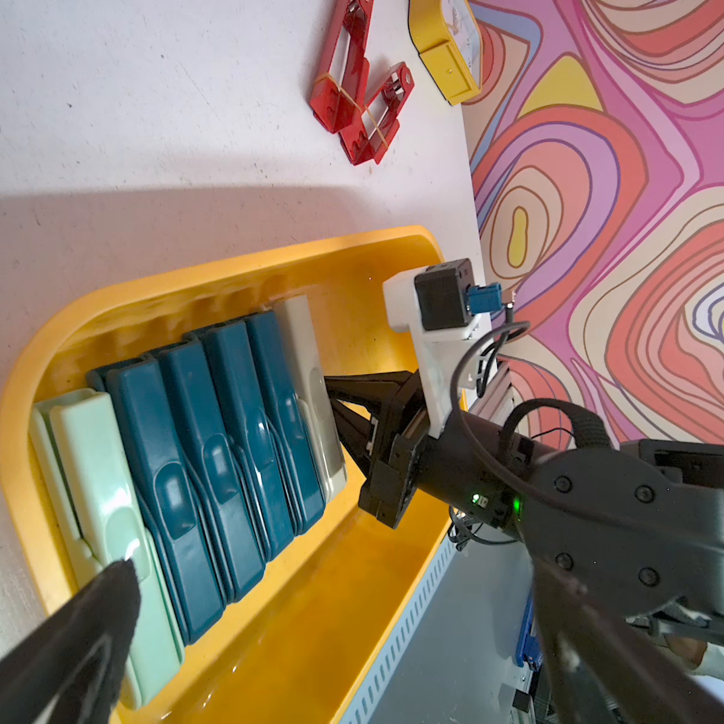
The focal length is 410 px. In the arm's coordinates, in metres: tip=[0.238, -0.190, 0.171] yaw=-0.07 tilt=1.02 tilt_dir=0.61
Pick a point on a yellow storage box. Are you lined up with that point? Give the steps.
Yellow storage box: pixel (280, 662)
Where the gripper would land if it went straight down: (103, 503)
Error right in the picture ≈ 0.115 m
Error up in the picture ≈ -0.113 m
Picture right, in the arm's axes = (cos(yaw), sin(yaw)) = (cos(-0.07), sin(-0.07)) = (0.998, -0.070)
Picture up, in the arm's axes = (-sin(yaw), cos(yaw)) = (0.070, 0.998)
Move = error right × picture right + error up × picture up = 0.115 × (0.998, -0.070) + (-0.113) × (0.070, 0.998) = (0.107, -0.121) m
Target = tip + move = (0.238, -0.190) + (0.107, -0.121) = (0.345, -0.311) m
Length of the move = √(0.107² + (-0.121)²) = 0.162 m
Lined up (within 0.02 m)? 0.162 ≥ 0.02, so no
